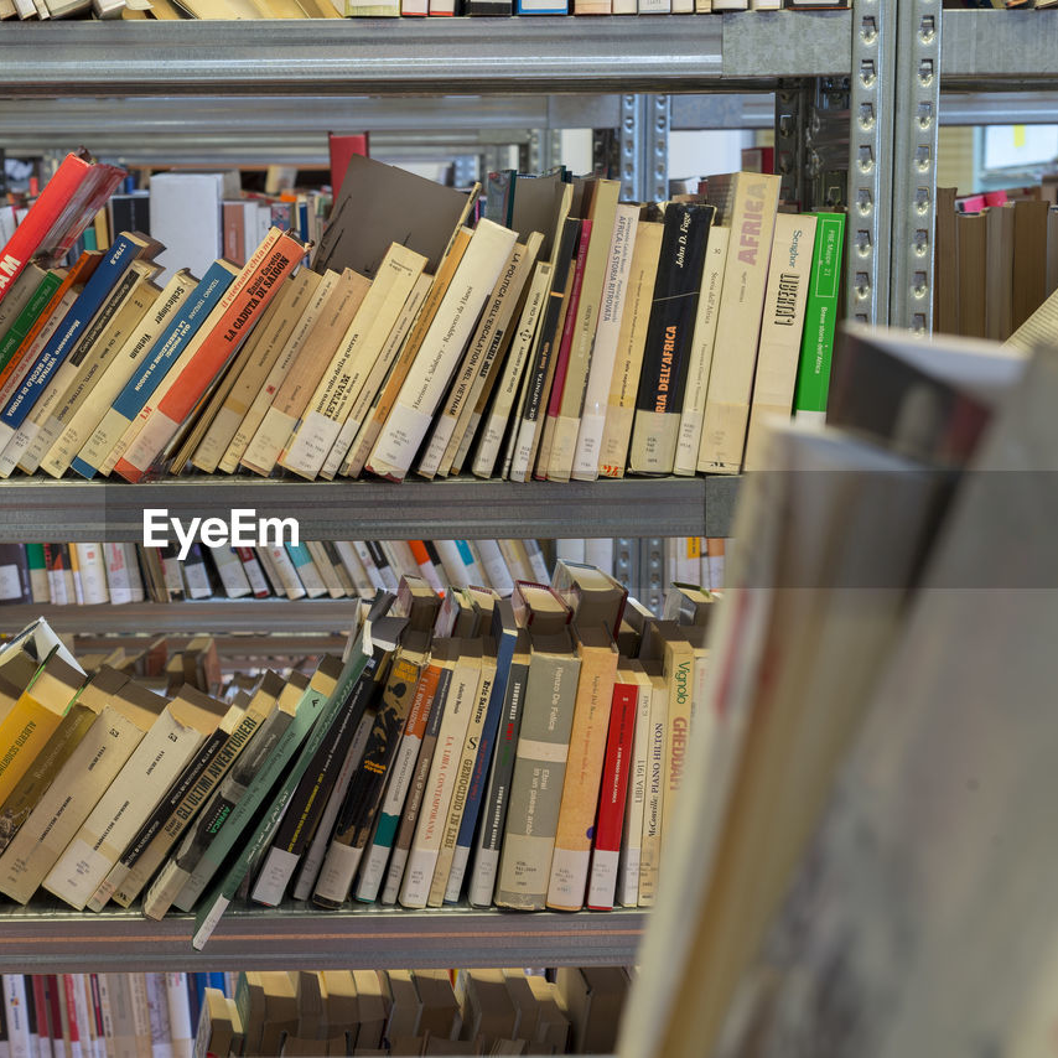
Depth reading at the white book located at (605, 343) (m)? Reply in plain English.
That's 1.30 m.
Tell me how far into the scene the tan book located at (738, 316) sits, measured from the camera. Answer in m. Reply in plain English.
1.30 m.
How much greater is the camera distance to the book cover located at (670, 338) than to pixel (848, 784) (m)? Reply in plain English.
0.69 m, approximately.
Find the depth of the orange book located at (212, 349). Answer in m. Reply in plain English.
About 1.28 m from the camera.
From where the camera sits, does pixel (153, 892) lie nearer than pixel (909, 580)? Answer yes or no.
no
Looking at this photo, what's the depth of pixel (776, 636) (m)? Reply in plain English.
Roughly 0.61 m from the viewpoint.
